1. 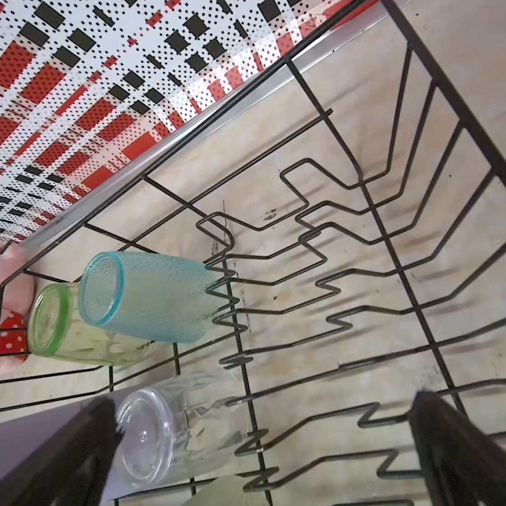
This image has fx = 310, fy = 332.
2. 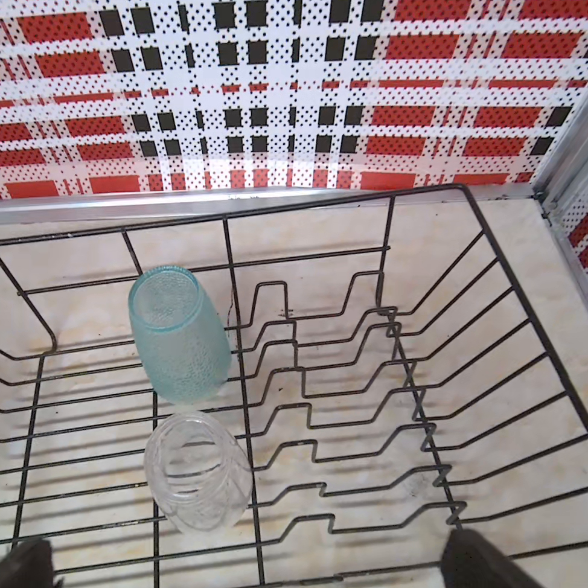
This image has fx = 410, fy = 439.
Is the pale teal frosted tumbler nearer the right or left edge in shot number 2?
Left

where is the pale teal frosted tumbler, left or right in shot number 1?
Left

